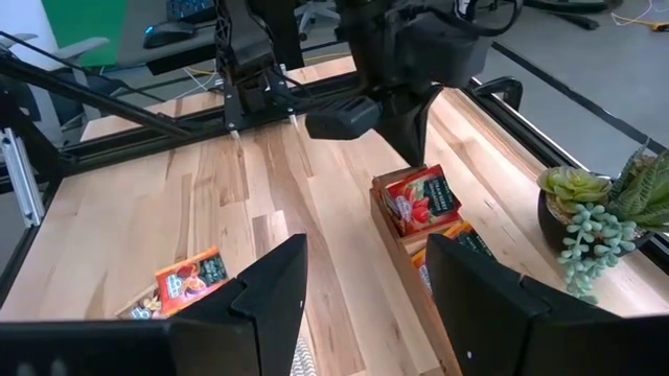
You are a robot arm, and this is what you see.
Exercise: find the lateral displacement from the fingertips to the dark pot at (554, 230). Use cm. right 20.6
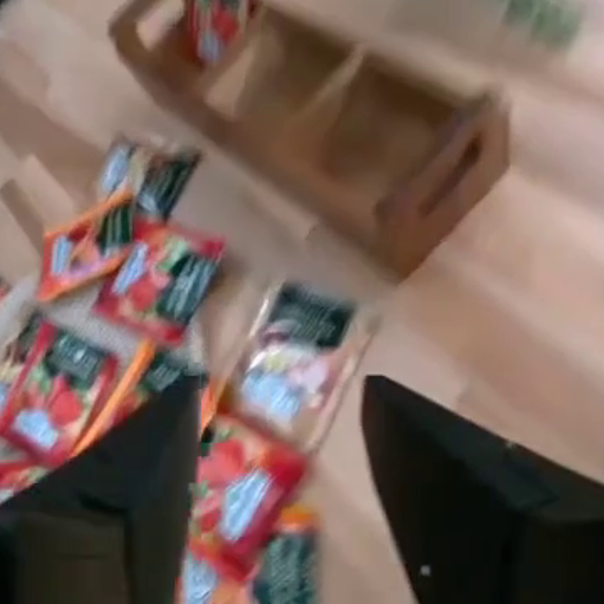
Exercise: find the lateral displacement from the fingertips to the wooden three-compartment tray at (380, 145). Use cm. right 6.5
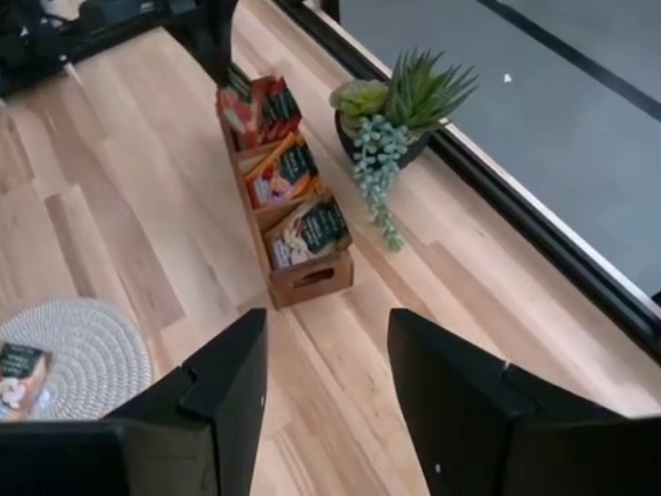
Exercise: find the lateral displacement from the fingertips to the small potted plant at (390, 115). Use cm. right 7.8
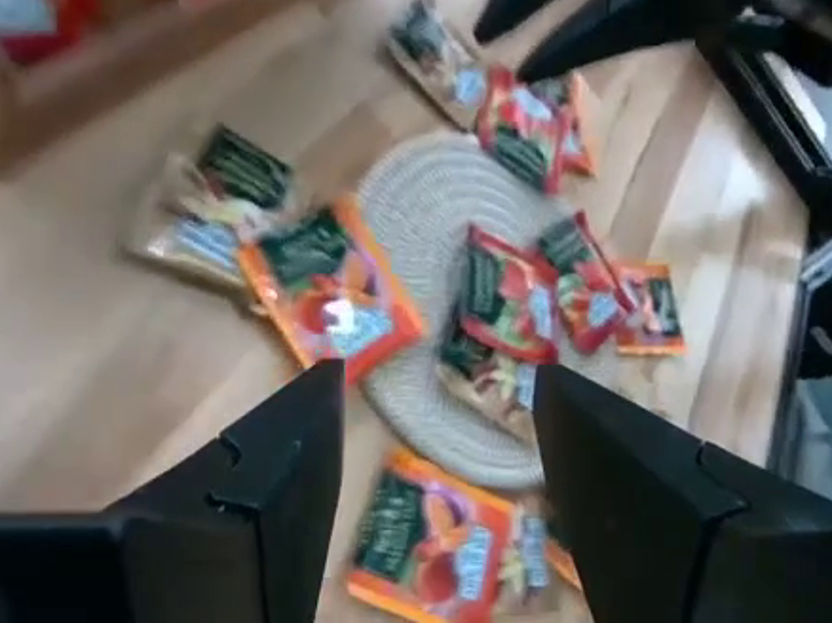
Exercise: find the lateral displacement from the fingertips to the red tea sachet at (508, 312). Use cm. right 4.9
